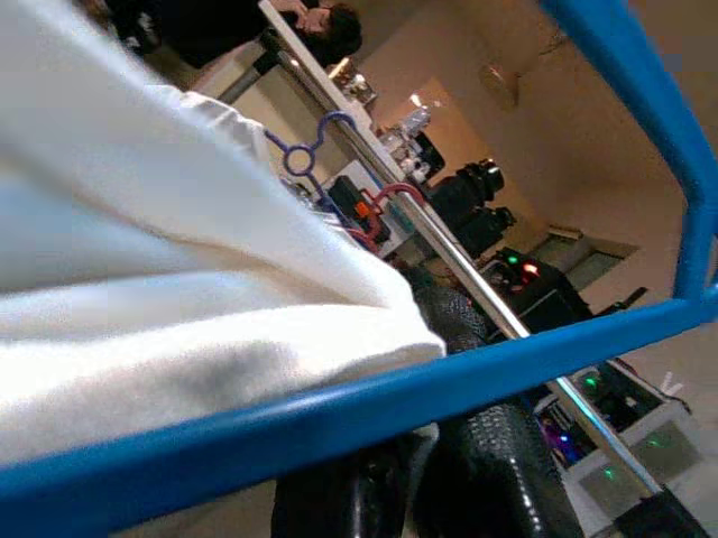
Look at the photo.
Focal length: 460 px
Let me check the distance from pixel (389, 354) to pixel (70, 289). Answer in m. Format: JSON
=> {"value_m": 0.04}
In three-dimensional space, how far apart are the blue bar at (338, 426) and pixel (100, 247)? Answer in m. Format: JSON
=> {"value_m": 0.04}
